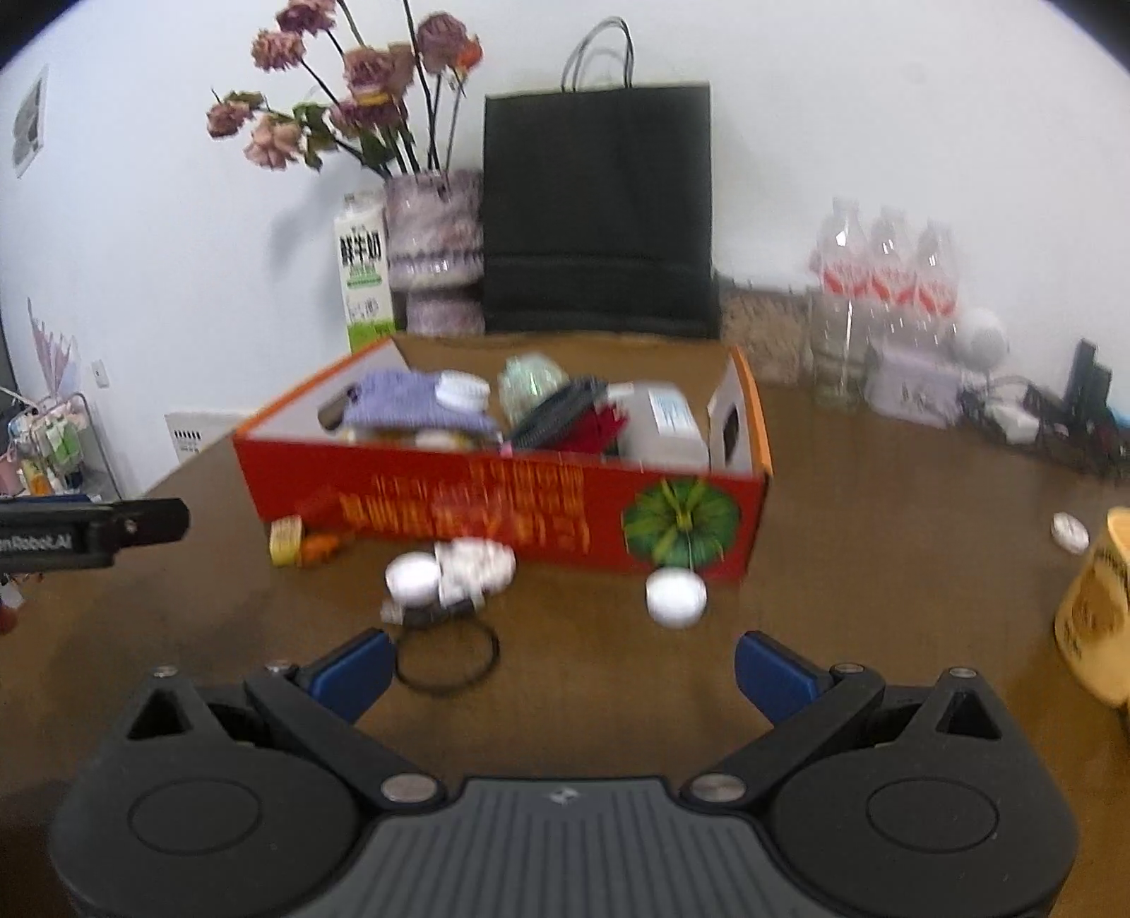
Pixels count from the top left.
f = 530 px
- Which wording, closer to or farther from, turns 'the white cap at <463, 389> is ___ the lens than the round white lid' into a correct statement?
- farther from
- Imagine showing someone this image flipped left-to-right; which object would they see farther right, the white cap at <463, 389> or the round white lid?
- the white cap
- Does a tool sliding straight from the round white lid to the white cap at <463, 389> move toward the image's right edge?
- no
